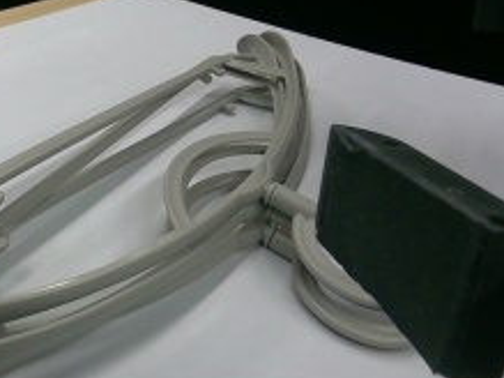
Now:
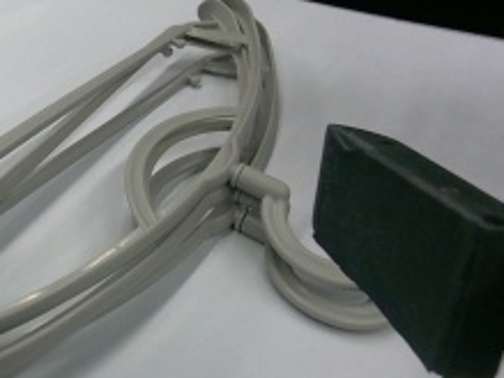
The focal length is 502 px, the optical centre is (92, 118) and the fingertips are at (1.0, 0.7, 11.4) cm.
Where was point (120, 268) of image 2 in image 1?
[157, 264]
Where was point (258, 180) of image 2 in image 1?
[291, 199]
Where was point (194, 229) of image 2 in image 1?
[225, 240]
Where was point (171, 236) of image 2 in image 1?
[205, 242]
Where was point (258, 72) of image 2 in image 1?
[294, 103]
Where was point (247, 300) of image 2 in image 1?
[273, 311]
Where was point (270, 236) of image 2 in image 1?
[300, 251]
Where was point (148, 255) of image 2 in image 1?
[183, 256]
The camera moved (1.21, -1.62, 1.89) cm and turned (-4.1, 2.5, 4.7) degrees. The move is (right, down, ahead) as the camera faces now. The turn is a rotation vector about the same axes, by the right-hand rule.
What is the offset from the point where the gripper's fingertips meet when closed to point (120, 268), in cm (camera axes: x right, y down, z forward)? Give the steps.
In image 1: (157, 264)
Lens distortion: small
Without the rotation = (157, 264) rotated by (4.1, -2.5, -4.7) degrees = (144, 220)
Shift in y = 220 - 268 = -48 px
Pixels from centre = 220 - 118 = 102 px
Depth = (focal length · move down - pixels from centre · move ahead) / shift = (502 · (-1.62) - 102 · 1.89) / (-48) = (-813.24 - 192.78) / (-48) = -1006.02 / (-48) = 21.0 cm
Right of the camera = (x - centre x) · depth / focal length = (120 - 92) · 21.0 / 502 = 1.2 cm
Down from the camera = (y - centre y) · depth / focal length = (268 - 118) · 21.0 / 502 = 6.3 cm
From the fingertips = (right, down, depth) - fingertips = (1.2, 6.3, 21.0) - (1.0, 0.7, 11.4) = (0.2, 5.6, 9.6) cm
Between the fingers? no
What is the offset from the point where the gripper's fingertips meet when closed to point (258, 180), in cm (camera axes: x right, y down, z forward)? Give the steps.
In image 1: (291, 199)
Lens distortion: small
Without the rotation = (291, 199) rotated by (4.1, -2.5, -4.7) degrees = (269, 146)
Shift in y = 146 - 180 = -34 px
Pixels from centre = 146 - 118 = 28 px
Depth = (focal length · move down - pixels from centre · move ahead) / shift = (502 · (-1.62) - 28 · 1.89) / (-34) = (-813.24 - 52.92) / (-34) = -866.16 / (-34) = 25.5 cm
Right of the camera = (x - centre x) · depth / focal length = (258 - 92) · 25.5 / 502 = 8.4 cm
Down from the camera = (y - centre y) · depth / focal length = (180 - 118) · 25.5 / 502 = 3.1 cm
From the fingertips = (right, down, depth) - fingertips = (8.4, 3.1, 25.5) - (1.0, 0.7, 11.4) = (7.4, 2.4, 14.1) cm
Between the fingers? no
